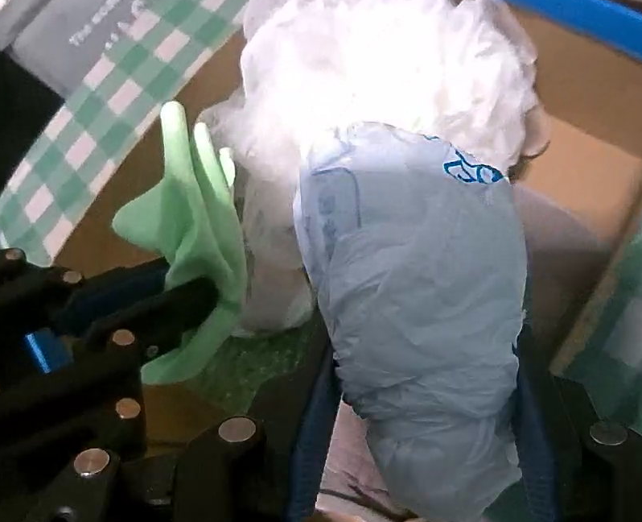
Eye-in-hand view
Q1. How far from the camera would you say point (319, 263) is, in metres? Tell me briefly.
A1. Somewhere near 0.105 m.

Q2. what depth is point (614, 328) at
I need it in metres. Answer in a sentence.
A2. I'd say 0.225 m.

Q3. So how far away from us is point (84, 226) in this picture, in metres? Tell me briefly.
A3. Estimated at 0.250 m.

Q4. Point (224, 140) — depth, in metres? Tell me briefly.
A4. Roughly 0.233 m.

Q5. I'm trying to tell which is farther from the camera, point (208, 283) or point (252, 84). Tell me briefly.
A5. Point (252, 84), I'd say.

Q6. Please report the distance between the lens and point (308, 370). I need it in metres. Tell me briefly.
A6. Close to 0.099 m.

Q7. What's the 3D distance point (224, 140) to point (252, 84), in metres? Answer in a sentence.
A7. I'd say 0.030 m.

